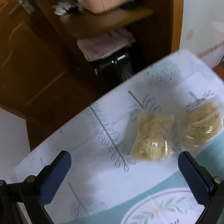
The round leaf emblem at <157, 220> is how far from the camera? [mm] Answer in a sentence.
Measured from the camera, the round leaf emblem at <157, 220> is 157 mm away.
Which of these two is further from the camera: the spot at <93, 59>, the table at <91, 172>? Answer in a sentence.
Between the spot at <93, 59> and the table at <91, 172>, the one lying at greater depth is the spot at <93, 59>.
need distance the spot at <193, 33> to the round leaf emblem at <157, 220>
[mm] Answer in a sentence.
From the spot at <193, 33> to the round leaf emblem at <157, 220> it is 649 mm.
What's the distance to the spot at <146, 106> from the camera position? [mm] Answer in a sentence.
The estimated depth of the spot at <146, 106> from the camera is 240 mm.
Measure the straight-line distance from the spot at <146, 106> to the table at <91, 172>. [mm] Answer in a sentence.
A string stretched from the spot at <146, 106> to the table at <91, 172> would measure 168 mm.
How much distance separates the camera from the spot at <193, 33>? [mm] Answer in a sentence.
The camera sees the spot at <193, 33> at a depth of 394 mm.
